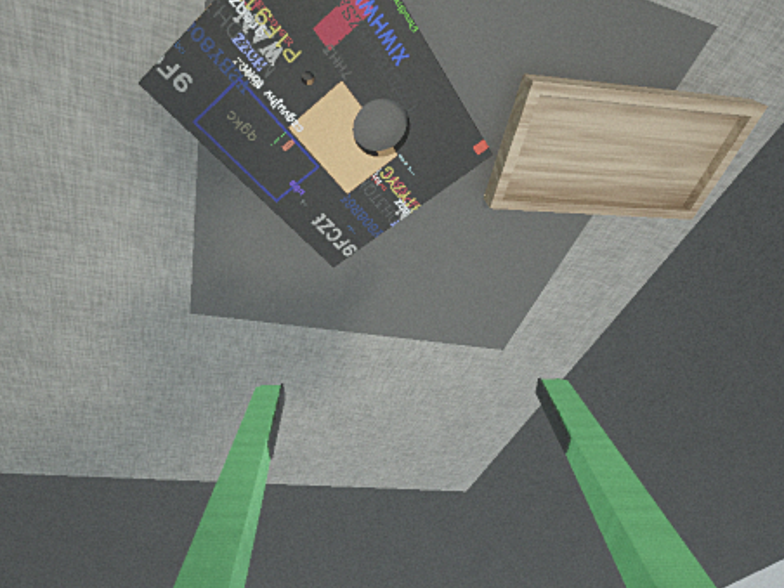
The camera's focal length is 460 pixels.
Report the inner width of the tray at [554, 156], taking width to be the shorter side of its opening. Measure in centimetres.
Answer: 7cm
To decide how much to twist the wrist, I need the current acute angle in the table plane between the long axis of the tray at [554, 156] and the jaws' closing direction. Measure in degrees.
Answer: 9°
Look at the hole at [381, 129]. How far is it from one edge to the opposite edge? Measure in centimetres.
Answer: 4cm
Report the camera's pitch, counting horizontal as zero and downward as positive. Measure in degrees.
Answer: 49°
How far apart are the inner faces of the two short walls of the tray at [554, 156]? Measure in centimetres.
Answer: 15cm
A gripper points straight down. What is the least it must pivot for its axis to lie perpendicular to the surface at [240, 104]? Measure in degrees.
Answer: 0°
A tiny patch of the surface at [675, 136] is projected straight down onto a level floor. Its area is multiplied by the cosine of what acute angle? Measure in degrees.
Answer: 0°
